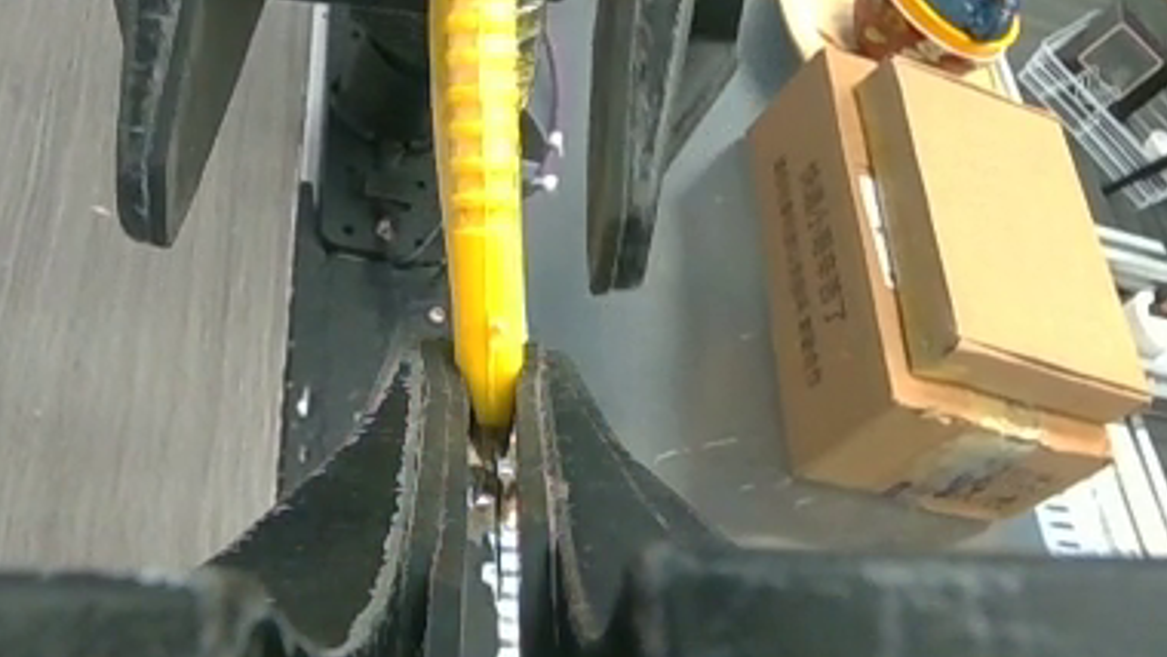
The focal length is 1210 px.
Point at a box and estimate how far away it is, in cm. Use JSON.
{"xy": [873, 428], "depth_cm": 62.2}
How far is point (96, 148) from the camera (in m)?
0.61
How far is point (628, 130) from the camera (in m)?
0.14
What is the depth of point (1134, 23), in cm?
278.2
